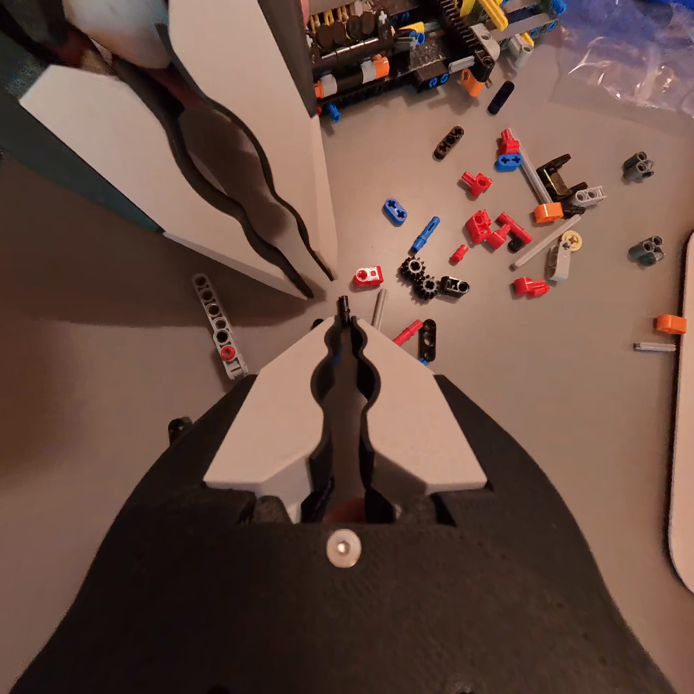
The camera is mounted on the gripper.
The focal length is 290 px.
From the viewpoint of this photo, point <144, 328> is 14 cm away.
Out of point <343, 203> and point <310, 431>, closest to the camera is point <310, 431>.
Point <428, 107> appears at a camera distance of 18 cm.
